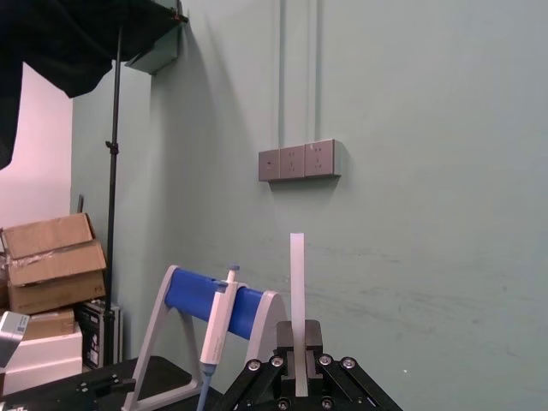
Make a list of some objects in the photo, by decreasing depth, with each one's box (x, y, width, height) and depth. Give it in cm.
- cardboard box: [0, 279, 9, 29], 173.7 cm
- cardboard box: [9, 240, 97, 46], 164.4 cm
- cardboard box: [9, 271, 96, 43], 162.1 cm
- cardboard box: [3, 213, 91, 46], 155.2 cm
- cardboard box: [23, 308, 52, 33], 152.5 cm
- white box: [5, 325, 77, 48], 151.2 cm
- white box: [3, 356, 79, 40], 141.7 cm
- black cloth: [0, 0, 180, 170], 111.0 cm
- wall power socket: [259, 140, 83, 42], 82.5 cm
- white pipette: [197, 265, 42, 146], 49.7 cm
- blue white pipette stand: [122, 265, 166, 146], 47.0 cm

